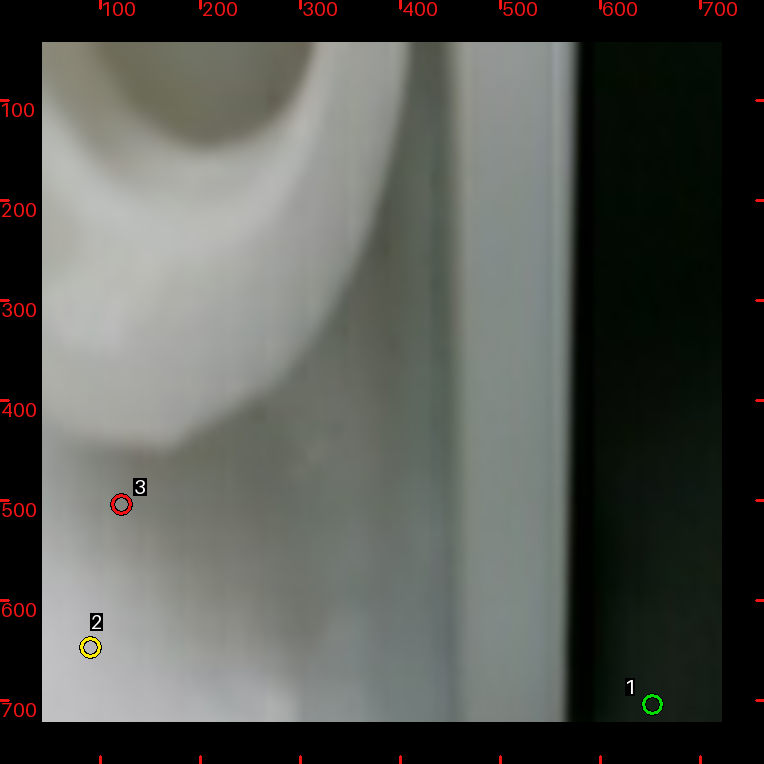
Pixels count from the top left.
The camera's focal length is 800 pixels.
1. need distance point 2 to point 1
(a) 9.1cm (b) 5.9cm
b
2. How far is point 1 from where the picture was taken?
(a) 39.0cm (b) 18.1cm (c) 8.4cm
c
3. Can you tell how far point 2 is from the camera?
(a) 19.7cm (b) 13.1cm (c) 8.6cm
c
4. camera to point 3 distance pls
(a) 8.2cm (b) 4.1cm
a
